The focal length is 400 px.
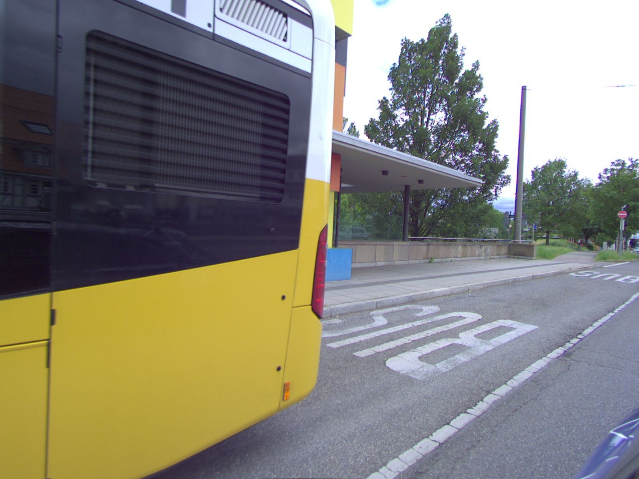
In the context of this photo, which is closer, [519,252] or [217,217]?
[217,217]

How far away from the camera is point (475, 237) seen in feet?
82.7

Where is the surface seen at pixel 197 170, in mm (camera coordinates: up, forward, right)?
(346, 2030, -636)

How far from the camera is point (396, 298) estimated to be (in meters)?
8.08

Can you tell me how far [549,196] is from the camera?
58526 millimetres

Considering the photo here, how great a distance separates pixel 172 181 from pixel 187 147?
0.18 metres

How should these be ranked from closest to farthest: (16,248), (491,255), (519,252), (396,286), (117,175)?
(16,248) < (117,175) < (396,286) < (491,255) < (519,252)

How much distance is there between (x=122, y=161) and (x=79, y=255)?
1.57 feet

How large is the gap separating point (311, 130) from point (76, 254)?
1491mm

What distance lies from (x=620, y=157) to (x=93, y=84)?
48.1m

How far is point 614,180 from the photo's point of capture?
38.8m

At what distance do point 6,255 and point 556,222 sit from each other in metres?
71.9

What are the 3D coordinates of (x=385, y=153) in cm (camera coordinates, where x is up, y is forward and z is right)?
(227, 1084, 181)

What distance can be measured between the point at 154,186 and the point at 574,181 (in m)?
70.0

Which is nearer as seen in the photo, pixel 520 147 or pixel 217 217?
pixel 217 217

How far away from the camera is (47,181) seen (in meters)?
1.48

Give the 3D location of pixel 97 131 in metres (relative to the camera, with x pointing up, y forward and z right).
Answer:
(0.45, 1.68, -0.96)

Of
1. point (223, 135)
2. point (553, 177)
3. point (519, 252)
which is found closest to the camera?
point (223, 135)

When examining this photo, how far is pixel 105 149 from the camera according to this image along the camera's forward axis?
5.73ft

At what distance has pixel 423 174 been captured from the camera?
46.0 feet

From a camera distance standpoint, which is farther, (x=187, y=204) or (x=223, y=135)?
(x=223, y=135)

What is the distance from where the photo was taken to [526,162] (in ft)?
86.5

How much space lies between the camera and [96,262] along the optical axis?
5.32ft
